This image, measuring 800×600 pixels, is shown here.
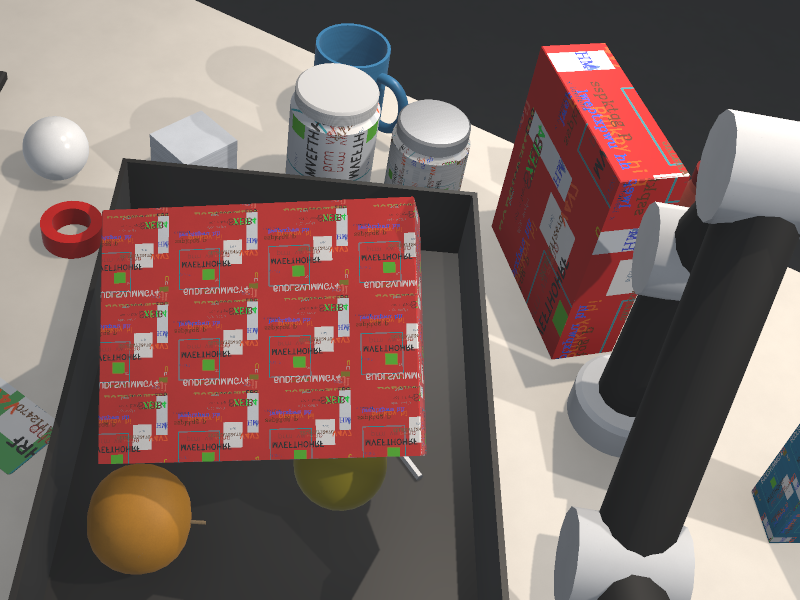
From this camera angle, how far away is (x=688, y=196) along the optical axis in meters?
0.884

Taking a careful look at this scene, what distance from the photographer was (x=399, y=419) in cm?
65.5

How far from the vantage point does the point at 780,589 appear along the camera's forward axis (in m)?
0.777

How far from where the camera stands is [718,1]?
2771 millimetres

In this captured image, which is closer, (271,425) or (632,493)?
(632,493)

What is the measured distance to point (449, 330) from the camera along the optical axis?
898 millimetres

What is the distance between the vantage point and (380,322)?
0.665m

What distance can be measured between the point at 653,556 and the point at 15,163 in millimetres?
666

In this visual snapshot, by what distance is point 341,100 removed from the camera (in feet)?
2.915

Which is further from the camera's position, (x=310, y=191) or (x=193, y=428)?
(x=310, y=191)

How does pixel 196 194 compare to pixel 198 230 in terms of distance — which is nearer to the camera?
pixel 198 230

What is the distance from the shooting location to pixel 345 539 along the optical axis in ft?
2.472

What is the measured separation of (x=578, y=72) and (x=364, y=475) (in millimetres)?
354

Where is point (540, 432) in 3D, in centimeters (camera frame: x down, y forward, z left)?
(10.6, 84.3, -11.2)

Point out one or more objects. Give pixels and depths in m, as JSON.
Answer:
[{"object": "jar", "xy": [333, 123], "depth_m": 0.883}]

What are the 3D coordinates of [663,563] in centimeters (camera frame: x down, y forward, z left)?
(15.5, 62.1, -15.5)

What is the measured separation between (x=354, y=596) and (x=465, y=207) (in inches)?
13.93

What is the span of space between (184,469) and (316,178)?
272 millimetres
